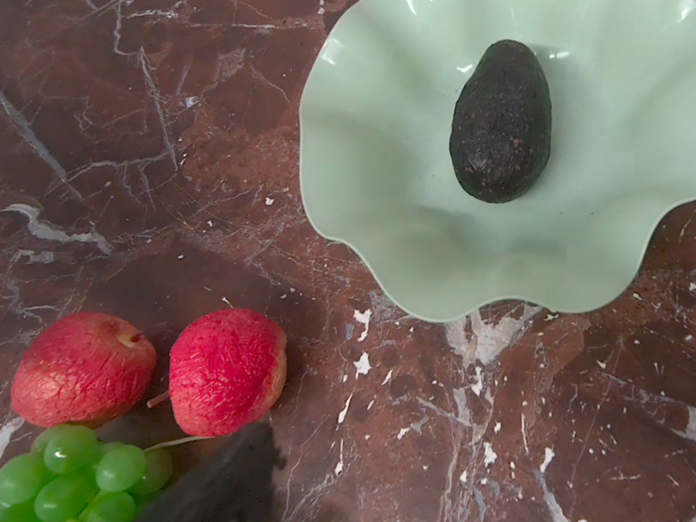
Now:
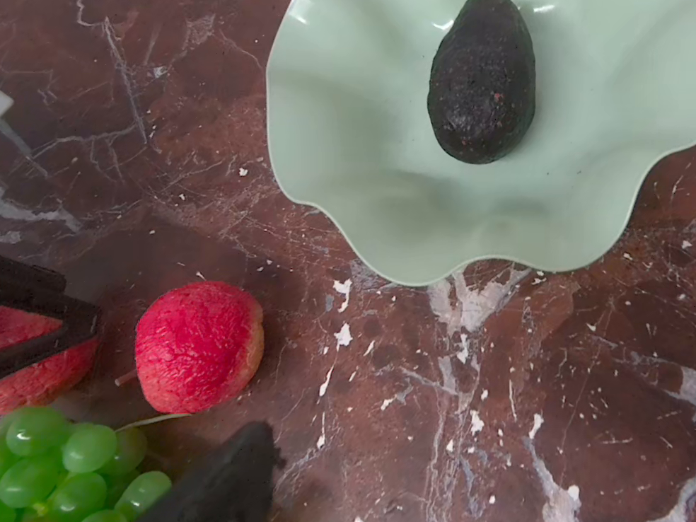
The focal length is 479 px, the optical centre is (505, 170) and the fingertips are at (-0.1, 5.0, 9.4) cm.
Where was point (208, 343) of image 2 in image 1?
[237, 370]
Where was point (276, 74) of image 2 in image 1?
[309, 113]
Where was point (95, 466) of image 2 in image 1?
[125, 485]
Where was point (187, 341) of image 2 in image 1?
[218, 367]
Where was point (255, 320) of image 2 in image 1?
[280, 347]
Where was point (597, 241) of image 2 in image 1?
[611, 286]
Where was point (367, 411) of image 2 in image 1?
[384, 439]
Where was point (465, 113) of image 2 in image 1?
[486, 157]
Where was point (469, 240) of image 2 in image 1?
[487, 278]
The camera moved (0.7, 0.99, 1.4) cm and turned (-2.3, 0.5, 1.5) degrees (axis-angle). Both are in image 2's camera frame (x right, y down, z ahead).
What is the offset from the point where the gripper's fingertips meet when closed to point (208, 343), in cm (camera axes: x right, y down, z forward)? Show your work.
Same point in image 1: (237, 370)
Lens distortion: small
Without the rotation = (237, 370) rotated by (2.3, -0.5, -1.5) degrees = (241, 356)
Shift in x = 241 - 208 = 33 px
Pixels from centre = 241 - 505 = -264 px
Depth = (focal length · move right - pixels from centre · move ahead) / shift = (479 · 0.7 - (-264) · 1.4) / 33 = (335.3 - (-369.6)) / 33 = 704.9 / 33 = 21.4 cm
Right of the camera ≈ -13.3 cm
Down from the camera ≈ 7.3 cm
Offset = (right, down, depth) - fingertips = (-13.3, 7.3, 21.4) - (-0.1, 5.0, 9.4) = (-13.2, 2.3, 12.0) cm
Between the fingers? no
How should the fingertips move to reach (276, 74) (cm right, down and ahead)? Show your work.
Same point in image 1: (309, 113)
Lens distortion: small
Without the rotation = (309, 113) rotated by (2.3, -0.5, -1.5) degrees = (301, 98)
Shift in x = 301 - 276 = 25 px
Pixels from centre = 301 - 505 = -204 px
Depth = (focal length · move right - pixels from centre · move ahead) / shift = (479 · 0.7 - (-204) · 1.4) / 25 = (335.3 - (-285.6)) / 25 = 620.9 / 25 = 24.8 cm
Right of the camera ≈ -11.8 cm
Down from the camera ≈ -4.6 cm
Offset = (right, down, depth) - fingertips = (-11.8, -4.6, 24.8) - (-0.1, 5.0, 9.4) = (-11.7, -9.6, 15.4) cm
Between the fingers? no
